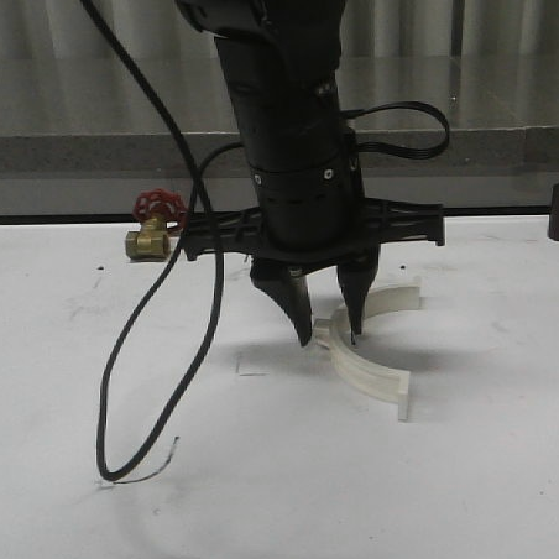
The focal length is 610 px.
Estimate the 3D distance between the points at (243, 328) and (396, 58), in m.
0.913
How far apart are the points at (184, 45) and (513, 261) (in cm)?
101.4
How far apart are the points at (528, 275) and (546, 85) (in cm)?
91.3
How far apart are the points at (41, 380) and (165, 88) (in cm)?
98.3
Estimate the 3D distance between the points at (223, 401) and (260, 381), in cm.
2.9
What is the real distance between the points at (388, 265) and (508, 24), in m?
0.898
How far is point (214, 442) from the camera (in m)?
0.345
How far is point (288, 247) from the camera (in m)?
0.353
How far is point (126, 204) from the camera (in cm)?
66.0
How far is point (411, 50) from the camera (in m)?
1.268
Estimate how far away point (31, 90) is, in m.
1.281
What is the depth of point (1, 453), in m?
0.340
